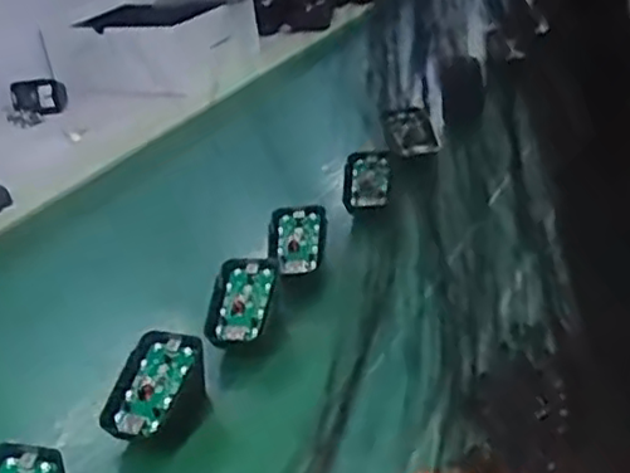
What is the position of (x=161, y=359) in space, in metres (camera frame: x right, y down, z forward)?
(-0.093, 0.074, 0.467)

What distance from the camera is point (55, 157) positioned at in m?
0.972

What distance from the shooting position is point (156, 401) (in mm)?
444

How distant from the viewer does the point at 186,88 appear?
0.994 metres

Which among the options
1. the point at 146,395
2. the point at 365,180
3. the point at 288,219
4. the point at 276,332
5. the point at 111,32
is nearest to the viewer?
the point at 146,395

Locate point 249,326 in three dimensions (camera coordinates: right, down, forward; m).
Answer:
(-0.043, 0.059, 0.504)

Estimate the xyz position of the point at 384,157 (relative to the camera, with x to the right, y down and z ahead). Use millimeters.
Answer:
(61, -69, 687)

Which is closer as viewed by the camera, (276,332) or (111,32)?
(276,332)

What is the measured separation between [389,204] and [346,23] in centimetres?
64.0

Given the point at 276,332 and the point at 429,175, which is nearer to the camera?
the point at 276,332

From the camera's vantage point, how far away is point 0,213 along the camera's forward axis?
71.6cm

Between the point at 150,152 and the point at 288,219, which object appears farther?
the point at 150,152

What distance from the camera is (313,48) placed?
112.8 cm

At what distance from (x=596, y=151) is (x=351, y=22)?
592 millimetres

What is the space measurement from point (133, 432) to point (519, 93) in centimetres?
53.7

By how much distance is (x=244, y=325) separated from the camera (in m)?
0.506

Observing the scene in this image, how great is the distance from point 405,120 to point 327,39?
45.0 centimetres

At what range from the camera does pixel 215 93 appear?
1.064 meters

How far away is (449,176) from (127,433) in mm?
375

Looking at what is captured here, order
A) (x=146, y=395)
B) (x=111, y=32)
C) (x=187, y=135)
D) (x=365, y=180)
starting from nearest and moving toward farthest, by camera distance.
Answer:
1. (x=146, y=395)
2. (x=365, y=180)
3. (x=187, y=135)
4. (x=111, y=32)

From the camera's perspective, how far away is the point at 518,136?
2.526ft

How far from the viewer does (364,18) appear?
1200mm
